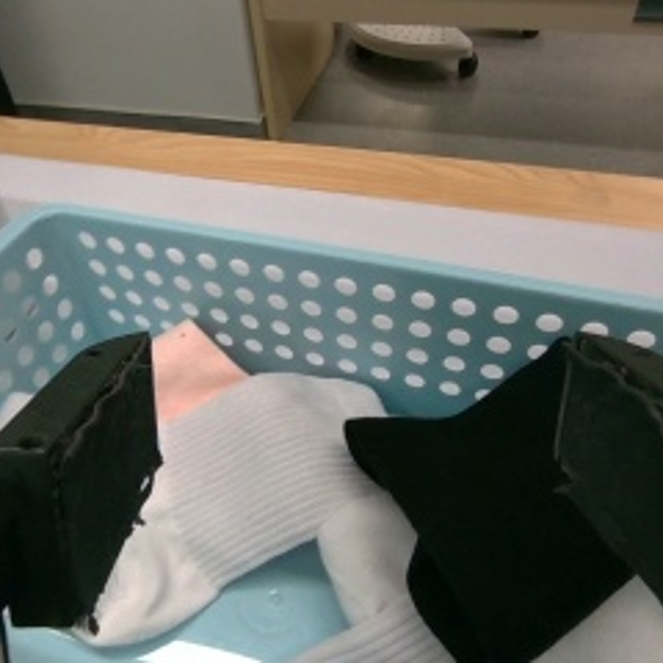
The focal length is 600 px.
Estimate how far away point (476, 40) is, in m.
1.883
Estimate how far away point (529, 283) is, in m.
0.205
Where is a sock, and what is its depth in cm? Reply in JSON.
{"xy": [261, 476], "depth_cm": 22.1}
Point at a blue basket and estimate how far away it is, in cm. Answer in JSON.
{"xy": [418, 327], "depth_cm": 23.3}
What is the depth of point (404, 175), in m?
0.428
